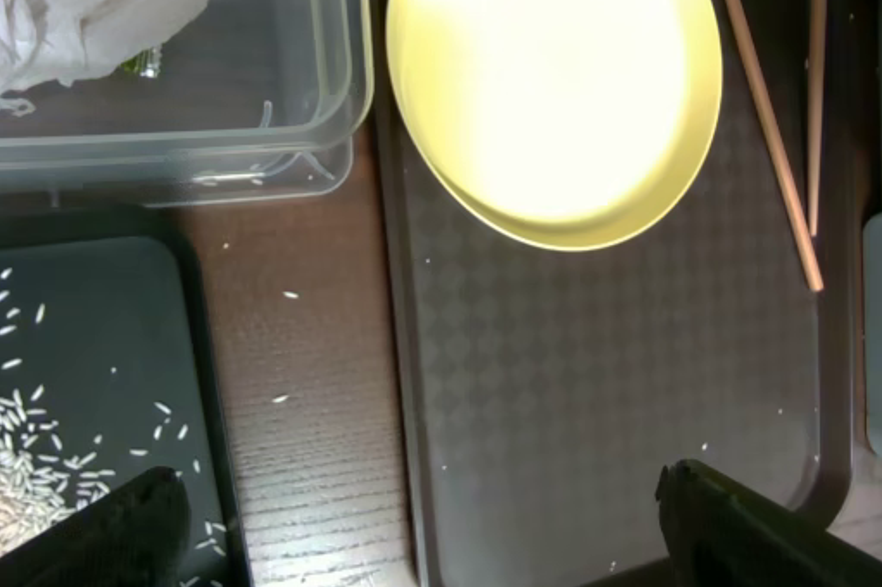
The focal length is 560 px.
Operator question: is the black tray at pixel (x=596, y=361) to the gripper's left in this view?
nope

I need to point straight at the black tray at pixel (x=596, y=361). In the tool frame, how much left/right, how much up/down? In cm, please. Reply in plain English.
It's 9.7 centimeters to the right and 9.5 centimeters down in the gripper's frame.

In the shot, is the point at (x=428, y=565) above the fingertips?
Nope.

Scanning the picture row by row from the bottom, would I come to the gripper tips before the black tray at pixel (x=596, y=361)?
Yep.

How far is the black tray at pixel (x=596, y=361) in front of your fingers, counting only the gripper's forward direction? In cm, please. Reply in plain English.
19.0 centimeters more.

